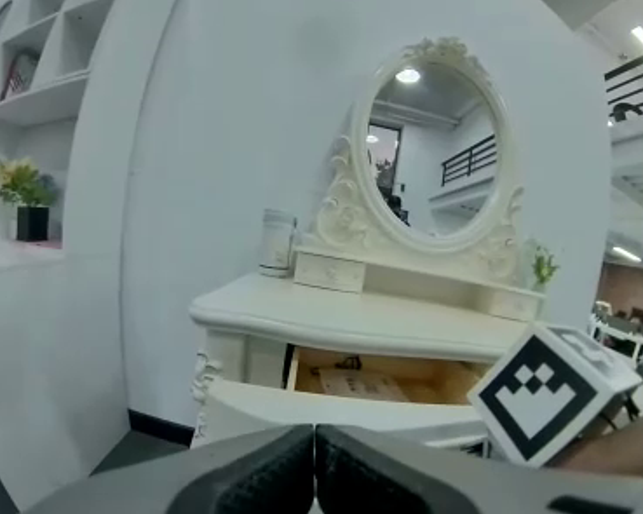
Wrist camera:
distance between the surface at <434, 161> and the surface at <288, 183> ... 0.46 m.
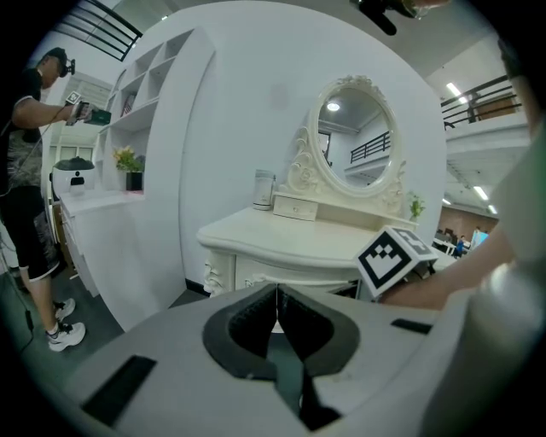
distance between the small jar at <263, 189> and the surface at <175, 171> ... 0.57 m.
